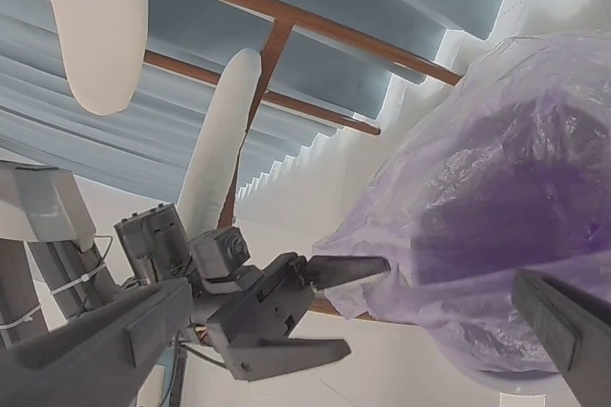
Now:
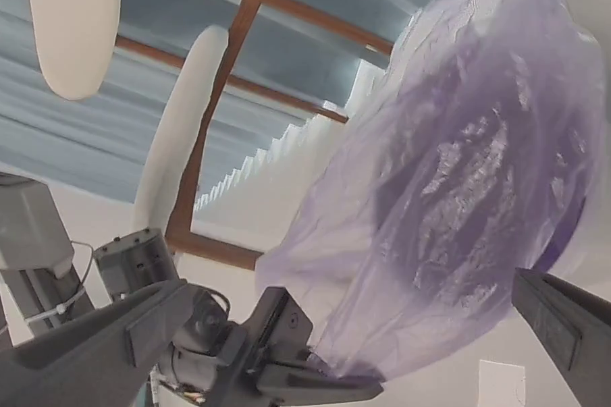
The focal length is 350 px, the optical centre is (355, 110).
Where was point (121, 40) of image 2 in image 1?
[151, 56]
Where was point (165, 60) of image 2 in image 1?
[198, 76]
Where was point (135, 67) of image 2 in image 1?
[166, 79]
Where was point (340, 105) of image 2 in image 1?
[372, 117]
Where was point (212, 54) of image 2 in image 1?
[247, 76]
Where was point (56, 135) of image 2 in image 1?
[87, 138]
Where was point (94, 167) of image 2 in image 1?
[124, 167]
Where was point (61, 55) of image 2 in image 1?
[90, 74]
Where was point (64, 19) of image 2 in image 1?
[92, 39]
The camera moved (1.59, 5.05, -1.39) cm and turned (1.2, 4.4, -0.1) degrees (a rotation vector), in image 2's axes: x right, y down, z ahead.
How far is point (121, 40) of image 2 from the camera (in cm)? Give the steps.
Match in image 1: (151, 56)
Lens distortion: too large to triangulate
Depth by eye ~ 67.8 cm
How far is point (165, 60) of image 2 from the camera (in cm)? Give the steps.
Match in image 1: (198, 76)
Lens distortion: too large to triangulate
Depth by eye ~ 73.4 cm
